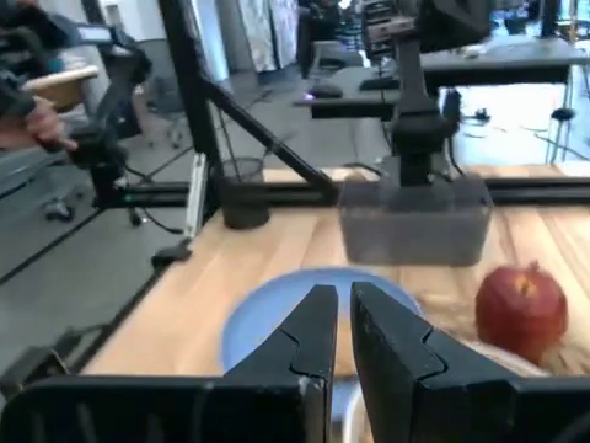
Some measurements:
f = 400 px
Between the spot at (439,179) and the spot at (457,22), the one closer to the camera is the spot at (457,22).
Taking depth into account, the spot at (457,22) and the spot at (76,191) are 3172 mm apart.
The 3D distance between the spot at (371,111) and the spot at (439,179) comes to 621 mm.
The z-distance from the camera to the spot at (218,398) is 36 mm.
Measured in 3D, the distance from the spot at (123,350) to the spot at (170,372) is 77 mm.
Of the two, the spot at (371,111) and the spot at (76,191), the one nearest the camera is the spot at (371,111).
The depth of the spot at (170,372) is 421 mm.
